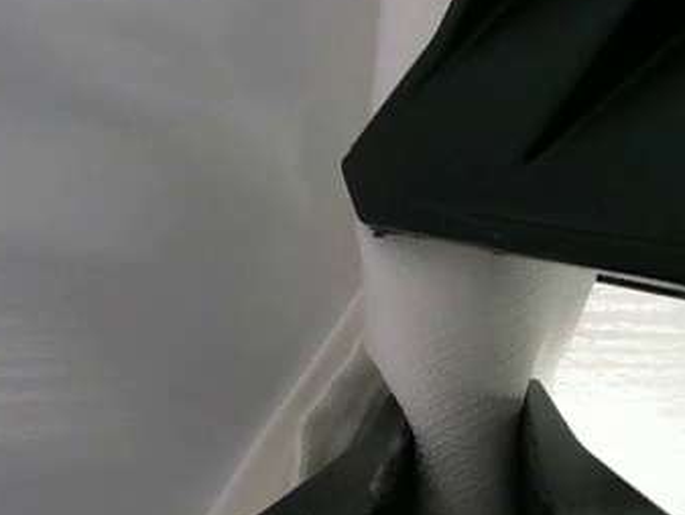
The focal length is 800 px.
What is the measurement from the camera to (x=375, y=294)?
125mm

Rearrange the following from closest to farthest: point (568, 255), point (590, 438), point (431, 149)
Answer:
point (568, 255) → point (431, 149) → point (590, 438)

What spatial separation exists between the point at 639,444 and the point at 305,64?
0.126 metres

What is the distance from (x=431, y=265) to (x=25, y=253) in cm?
5.6

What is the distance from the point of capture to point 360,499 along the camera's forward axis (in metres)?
0.091

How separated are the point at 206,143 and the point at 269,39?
0.020m

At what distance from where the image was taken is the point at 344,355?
0.465ft

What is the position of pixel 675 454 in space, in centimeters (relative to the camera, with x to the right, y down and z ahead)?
(8.9, 5.3, 20.1)

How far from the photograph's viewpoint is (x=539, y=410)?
0.405 ft

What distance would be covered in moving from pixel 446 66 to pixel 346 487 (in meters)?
0.056

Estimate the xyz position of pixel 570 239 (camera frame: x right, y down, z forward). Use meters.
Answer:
(0.025, -0.002, 0.085)

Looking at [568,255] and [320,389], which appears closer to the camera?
[568,255]

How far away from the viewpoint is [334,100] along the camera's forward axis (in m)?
0.141

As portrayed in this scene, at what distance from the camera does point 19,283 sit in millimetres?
117

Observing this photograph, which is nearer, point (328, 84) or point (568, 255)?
point (568, 255)

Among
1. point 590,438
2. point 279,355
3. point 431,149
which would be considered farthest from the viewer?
point 590,438

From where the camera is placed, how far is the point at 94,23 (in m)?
0.120

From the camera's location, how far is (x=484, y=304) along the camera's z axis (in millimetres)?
118

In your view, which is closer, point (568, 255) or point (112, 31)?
point (568, 255)

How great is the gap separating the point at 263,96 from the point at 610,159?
0.066m

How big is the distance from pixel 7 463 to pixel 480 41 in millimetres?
86

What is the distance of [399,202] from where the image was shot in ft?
0.362

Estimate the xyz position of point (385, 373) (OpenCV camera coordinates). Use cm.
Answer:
(0.7, 1.8, 12.5)
